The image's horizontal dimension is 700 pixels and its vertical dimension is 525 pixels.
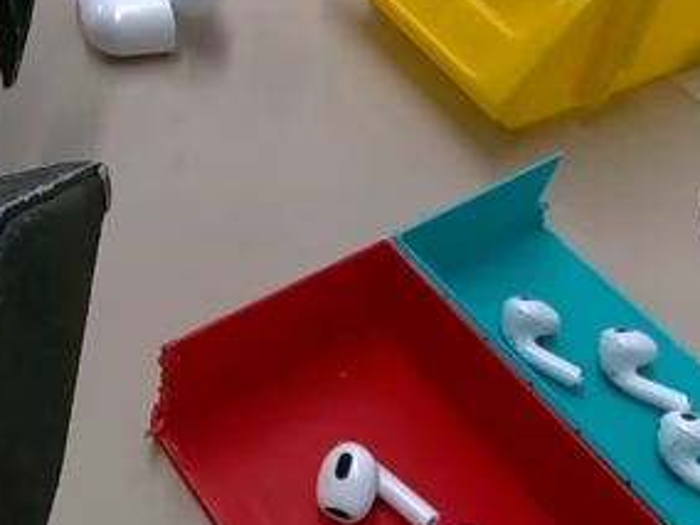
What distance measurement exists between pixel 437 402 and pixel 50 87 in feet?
0.55

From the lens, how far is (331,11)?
37.5 centimetres

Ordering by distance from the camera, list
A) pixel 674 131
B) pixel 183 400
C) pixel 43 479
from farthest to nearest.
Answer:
pixel 674 131 → pixel 183 400 → pixel 43 479

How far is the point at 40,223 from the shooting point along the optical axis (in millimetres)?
79

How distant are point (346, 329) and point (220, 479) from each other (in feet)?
0.17

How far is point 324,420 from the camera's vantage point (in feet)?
0.82

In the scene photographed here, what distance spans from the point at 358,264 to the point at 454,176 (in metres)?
0.08

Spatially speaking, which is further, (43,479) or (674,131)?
(674,131)

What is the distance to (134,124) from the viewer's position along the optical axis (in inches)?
12.49

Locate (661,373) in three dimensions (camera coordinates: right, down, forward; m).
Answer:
(0.087, 0.030, 0.277)

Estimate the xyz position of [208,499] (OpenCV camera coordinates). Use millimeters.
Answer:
(-33, 54, 233)

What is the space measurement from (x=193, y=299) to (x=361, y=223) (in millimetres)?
60

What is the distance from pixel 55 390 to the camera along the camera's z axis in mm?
83

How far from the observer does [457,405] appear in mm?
257

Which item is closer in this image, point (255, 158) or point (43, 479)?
point (43, 479)

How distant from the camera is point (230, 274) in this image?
11.00 inches

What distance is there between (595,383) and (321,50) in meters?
0.16

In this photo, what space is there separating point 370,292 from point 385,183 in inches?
2.42

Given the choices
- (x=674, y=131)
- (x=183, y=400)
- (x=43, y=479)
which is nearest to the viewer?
(x=43, y=479)

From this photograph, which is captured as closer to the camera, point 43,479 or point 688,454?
point 43,479

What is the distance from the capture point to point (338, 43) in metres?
0.36

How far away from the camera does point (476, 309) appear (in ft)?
0.92

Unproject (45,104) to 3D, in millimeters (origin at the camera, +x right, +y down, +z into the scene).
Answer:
(-101, -52, 317)
